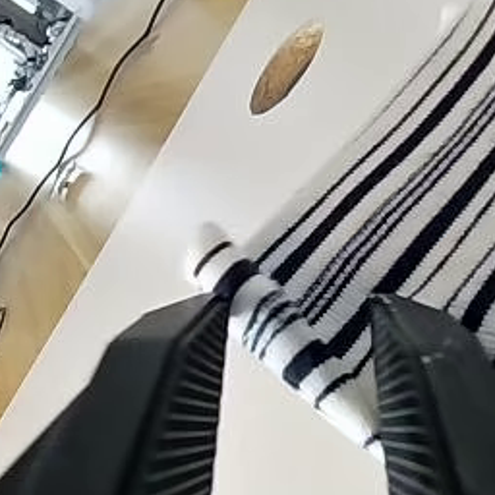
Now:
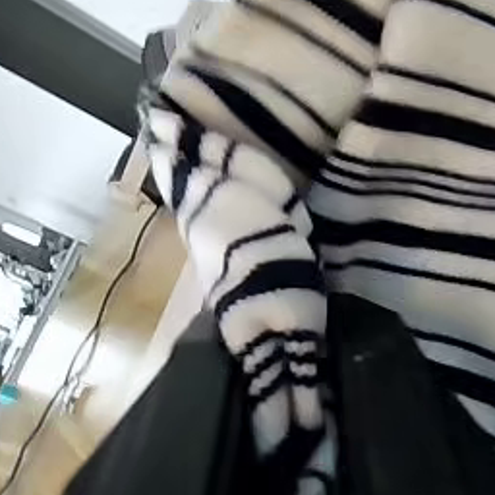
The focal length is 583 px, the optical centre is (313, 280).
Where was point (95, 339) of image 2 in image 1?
[94, 123]
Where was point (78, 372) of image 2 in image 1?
[74, 155]
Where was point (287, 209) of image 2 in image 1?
moved
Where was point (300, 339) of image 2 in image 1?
moved
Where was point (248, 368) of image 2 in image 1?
moved
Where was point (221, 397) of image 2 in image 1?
on the gripper
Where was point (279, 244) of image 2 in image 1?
moved
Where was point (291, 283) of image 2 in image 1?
moved
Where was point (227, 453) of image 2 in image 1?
on the gripper
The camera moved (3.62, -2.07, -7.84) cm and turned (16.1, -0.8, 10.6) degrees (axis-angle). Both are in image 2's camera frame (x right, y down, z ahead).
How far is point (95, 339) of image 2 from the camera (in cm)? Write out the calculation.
Same point in image 1: (94, 123)
Lens distortion: small
Corrected for the turn = (94, 123) rotated by (-16.1, 0.8, -10.6) degrees = (99, 330)
Disparity in y = 330 - 339 = -9 px, too small to triangulate
Depth by eye ~ 79.5 cm
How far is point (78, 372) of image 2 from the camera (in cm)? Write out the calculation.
Same point in image 1: (74, 155)
Lens distortion: small
Corrected for the turn = (74, 155) rotated by (-16.1, 0.8, -10.6) degrees = (82, 365)
Disparity in y = 365 - 372 = -7 px, too small to triangulate
Depth by eye ~ 79.5 cm
